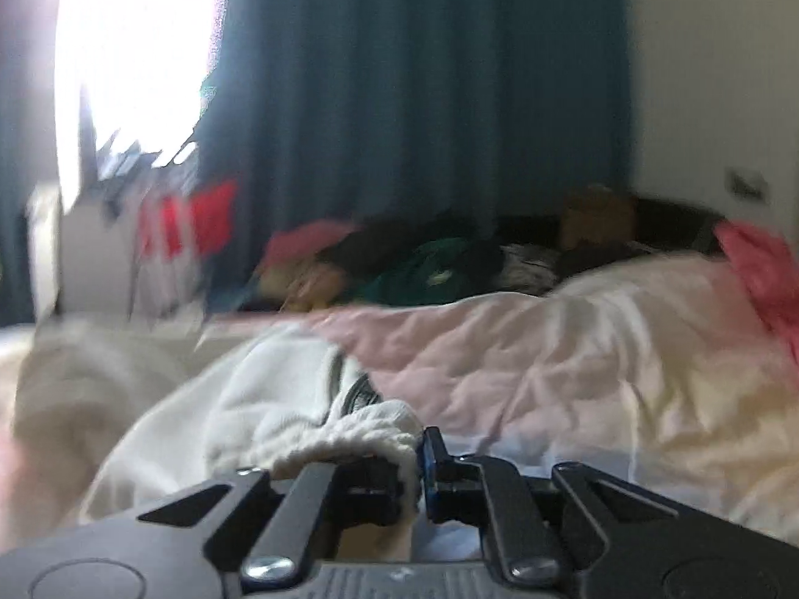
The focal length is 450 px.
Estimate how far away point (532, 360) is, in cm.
53.5
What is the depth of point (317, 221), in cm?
160.5
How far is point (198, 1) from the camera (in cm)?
141.0
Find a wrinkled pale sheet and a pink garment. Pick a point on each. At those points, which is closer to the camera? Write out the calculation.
Wrinkled pale sheet: pixel (652, 363), depth ≈ 48.1 cm
Pink garment: pixel (297, 244), depth ≈ 150.6 cm
Comparison: 48.1 < 150.6
Answer: wrinkled pale sheet
